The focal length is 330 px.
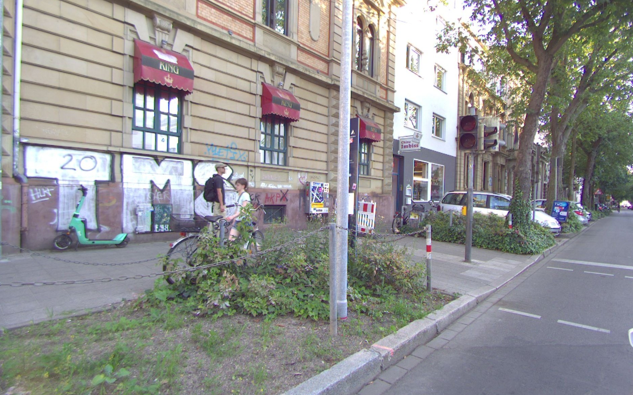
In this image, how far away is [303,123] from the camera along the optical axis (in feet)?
37.4

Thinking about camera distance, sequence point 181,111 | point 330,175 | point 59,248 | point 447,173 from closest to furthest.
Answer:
point 59,248
point 181,111
point 330,175
point 447,173

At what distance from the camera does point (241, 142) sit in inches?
376

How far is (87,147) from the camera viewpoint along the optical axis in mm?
6812

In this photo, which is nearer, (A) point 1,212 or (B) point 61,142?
(A) point 1,212

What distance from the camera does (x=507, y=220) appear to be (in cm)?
925

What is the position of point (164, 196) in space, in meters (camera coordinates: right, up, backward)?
(-3.56, 0.03, -7.87)

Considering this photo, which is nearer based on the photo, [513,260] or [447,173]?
[513,260]

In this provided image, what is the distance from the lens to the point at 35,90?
617cm

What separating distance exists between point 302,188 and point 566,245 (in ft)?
28.9

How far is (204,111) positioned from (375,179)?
329 inches

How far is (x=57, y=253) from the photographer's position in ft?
19.5

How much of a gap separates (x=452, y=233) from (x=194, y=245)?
809cm

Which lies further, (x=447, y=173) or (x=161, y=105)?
(x=447, y=173)

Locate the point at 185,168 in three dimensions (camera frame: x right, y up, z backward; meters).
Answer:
(-3.23, 0.70, -8.27)

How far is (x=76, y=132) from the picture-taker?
6.67 m

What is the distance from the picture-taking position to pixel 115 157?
23.4ft

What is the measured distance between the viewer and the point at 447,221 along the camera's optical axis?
34.1 ft

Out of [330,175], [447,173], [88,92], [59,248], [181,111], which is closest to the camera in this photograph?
[59,248]

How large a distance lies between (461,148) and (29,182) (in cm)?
859

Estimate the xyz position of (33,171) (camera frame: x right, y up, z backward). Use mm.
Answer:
(-5194, 460, -6204)

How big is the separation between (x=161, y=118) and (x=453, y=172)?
61.9 feet

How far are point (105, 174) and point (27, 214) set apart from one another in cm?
145
